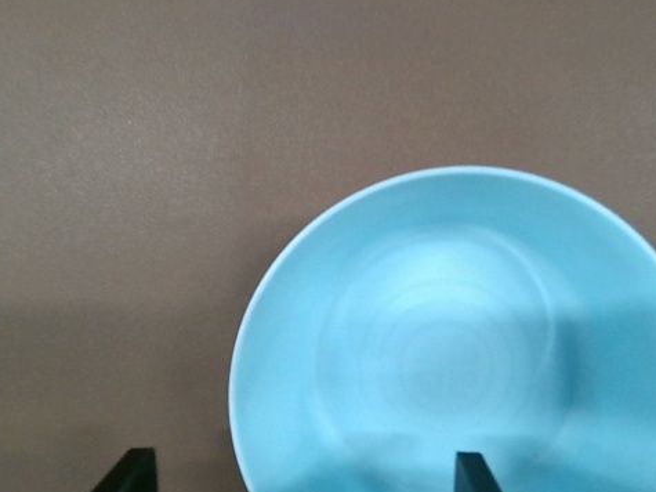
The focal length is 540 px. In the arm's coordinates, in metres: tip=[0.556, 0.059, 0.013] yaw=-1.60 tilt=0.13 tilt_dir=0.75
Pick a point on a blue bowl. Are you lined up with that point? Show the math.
Blue bowl: at (481, 382)
Spot straight below the gripper: (310, 466)
Error right in the picture ≈ 0.054 m
Error up in the picture ≈ 0.023 m
Picture right, in the arm's axes = (cos(yaw), sin(yaw)) = (cos(-1.60), sin(-1.60)) = (-0.029, -1.000)
Picture up, in the arm's axes = (-sin(yaw), cos(yaw)) = (1.000, -0.029)
Move = error right × picture right + error up × picture up = 0.054 × (-0.029, -1.000) + 0.023 × (1.000, -0.029) = (0.021, -0.055) m
Target = tip + move = (0.556, 0.059) + (0.021, -0.055) = (0.577, 0.004) m
Distance to move = √(0.021² + (-0.055)²) = 0.059 m
Lined up (within 0.02 m)? 0.059 ≥ 0.02, so no
